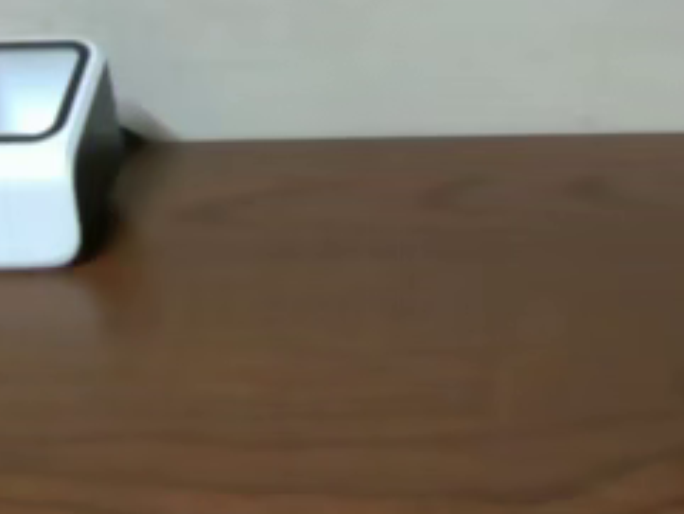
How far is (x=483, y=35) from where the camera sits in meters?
0.57

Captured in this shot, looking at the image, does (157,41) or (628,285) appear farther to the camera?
(157,41)

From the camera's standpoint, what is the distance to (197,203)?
0.55 meters

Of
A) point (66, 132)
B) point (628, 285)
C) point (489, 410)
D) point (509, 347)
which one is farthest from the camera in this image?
point (66, 132)

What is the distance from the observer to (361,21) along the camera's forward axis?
57.2 cm

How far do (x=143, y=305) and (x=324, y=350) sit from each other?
0.10 meters

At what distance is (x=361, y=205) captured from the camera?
1.753 feet

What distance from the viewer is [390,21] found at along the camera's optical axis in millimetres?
570

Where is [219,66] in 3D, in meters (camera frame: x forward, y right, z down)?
(0.593, -0.075, -0.120)

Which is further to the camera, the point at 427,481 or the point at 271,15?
the point at 271,15

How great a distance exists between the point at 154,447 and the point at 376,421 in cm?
8.7

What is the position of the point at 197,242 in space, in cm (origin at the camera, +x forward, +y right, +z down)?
(50.9, -7.6, -0.7)

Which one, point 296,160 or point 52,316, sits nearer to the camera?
point 52,316

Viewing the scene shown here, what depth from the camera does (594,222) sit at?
1.641ft

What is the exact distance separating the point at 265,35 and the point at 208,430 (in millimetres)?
292

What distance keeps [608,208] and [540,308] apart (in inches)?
4.37

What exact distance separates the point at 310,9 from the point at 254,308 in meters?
0.21

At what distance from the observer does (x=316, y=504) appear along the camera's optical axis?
33.5cm

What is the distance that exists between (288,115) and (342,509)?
13.12 inches

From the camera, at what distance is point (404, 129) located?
60.7 cm

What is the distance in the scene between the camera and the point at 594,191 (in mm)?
534

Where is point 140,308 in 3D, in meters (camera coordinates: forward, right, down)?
(0.455, -0.095, 0.025)

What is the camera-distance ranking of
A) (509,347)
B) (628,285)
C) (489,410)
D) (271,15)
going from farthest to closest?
1. (271,15)
2. (628,285)
3. (509,347)
4. (489,410)
